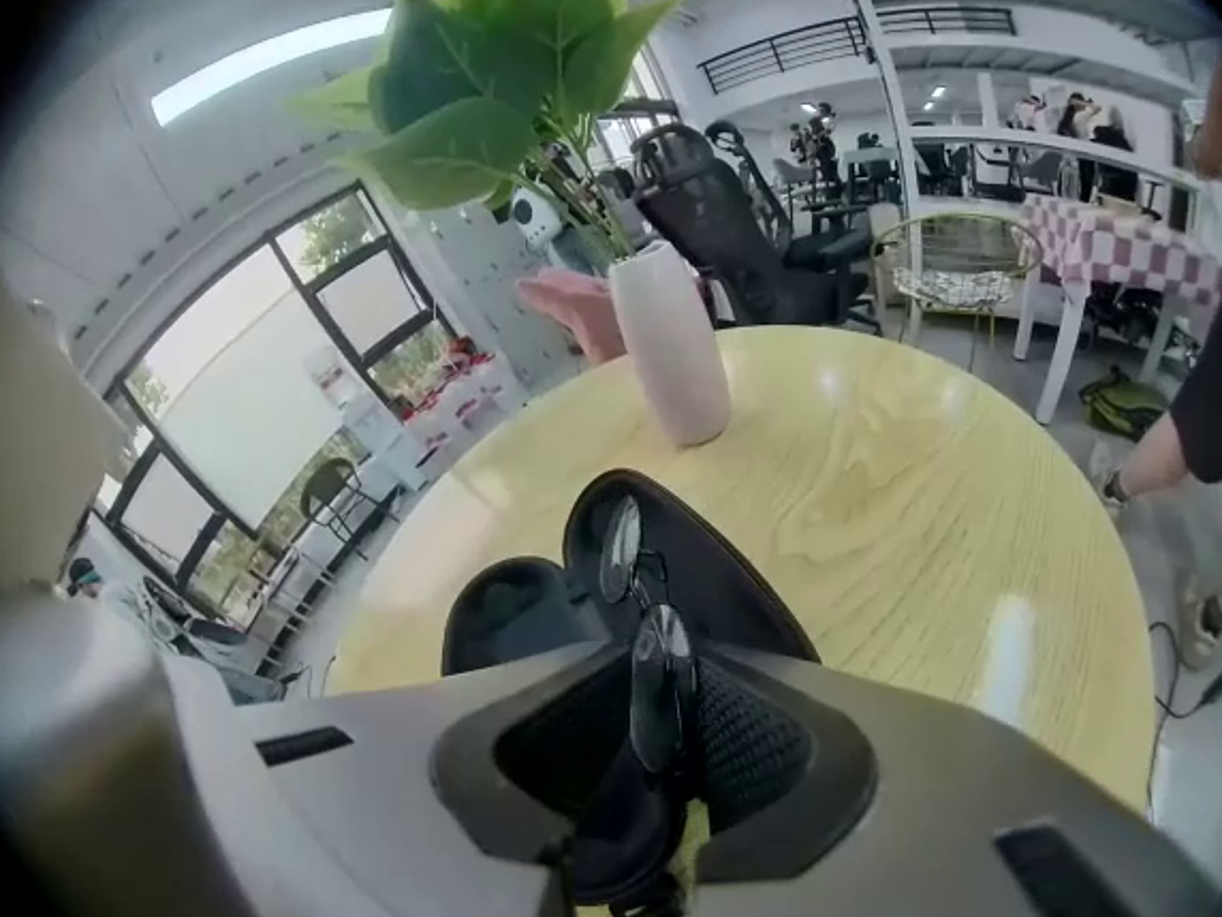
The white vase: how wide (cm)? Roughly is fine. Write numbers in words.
five centimetres
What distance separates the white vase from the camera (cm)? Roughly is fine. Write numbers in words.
seventeen centimetres
